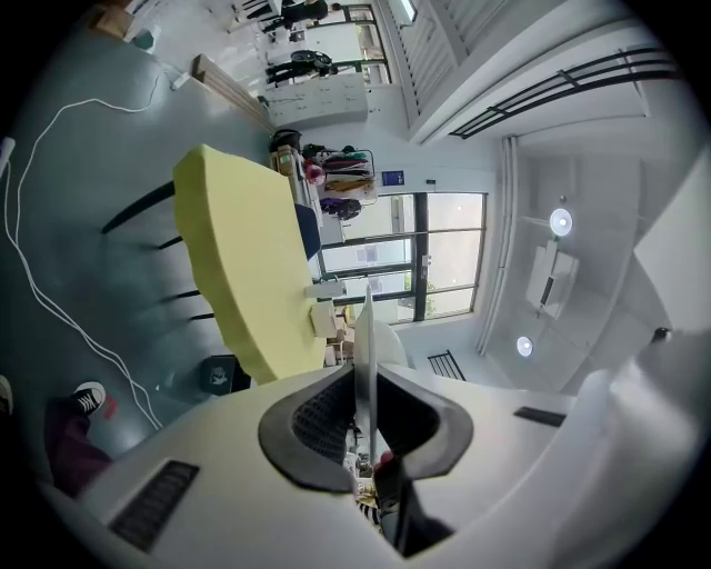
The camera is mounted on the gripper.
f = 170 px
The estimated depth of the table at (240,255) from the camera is 0.4 m.
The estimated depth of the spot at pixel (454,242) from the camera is 3.9 m.
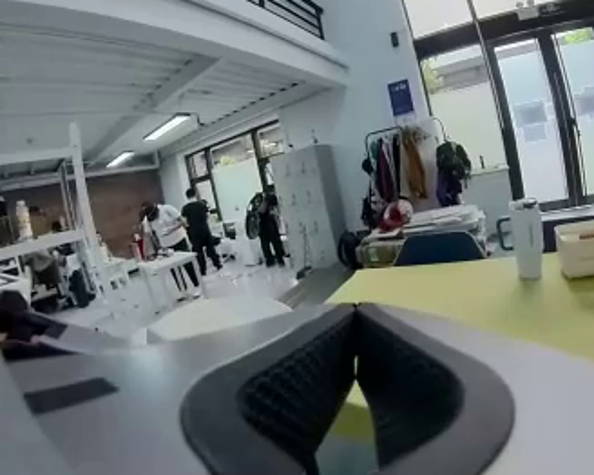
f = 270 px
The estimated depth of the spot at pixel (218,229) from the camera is 6.3 m.
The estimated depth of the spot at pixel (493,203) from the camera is 2.6 m.
